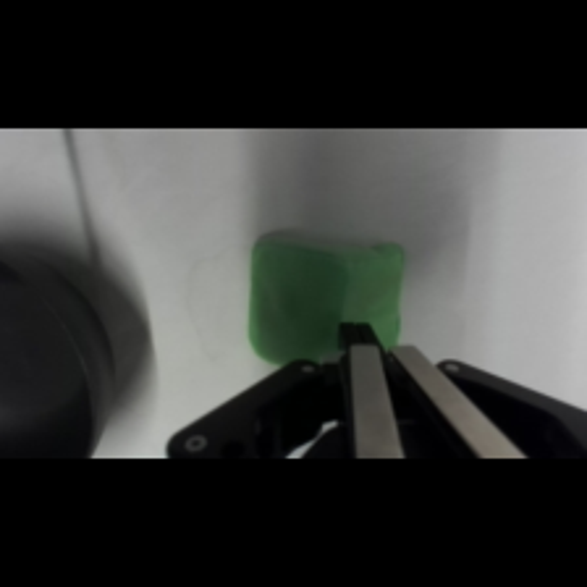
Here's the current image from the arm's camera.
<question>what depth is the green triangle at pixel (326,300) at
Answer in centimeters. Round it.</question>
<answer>18</answer>
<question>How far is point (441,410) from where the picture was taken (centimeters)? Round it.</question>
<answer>8</answer>
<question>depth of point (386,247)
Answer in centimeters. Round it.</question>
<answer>20</answer>
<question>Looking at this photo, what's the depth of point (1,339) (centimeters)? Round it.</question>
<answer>21</answer>
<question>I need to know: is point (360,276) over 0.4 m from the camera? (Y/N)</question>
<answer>N</answer>
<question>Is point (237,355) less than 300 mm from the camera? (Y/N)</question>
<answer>Y</answer>
